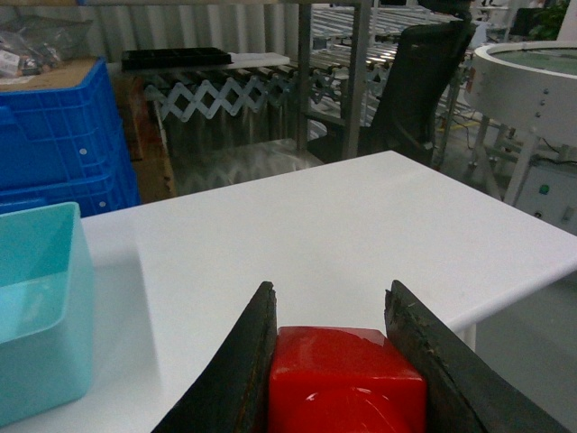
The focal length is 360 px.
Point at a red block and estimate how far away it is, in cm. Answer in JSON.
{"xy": [341, 379], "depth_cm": 7.4}
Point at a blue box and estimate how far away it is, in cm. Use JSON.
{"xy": [47, 272], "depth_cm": 49.6}
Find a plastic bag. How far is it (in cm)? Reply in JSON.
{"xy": [34, 42], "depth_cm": 77.7}
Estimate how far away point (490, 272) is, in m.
0.535
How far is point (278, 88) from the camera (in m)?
1.765
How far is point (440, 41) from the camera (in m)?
1.269
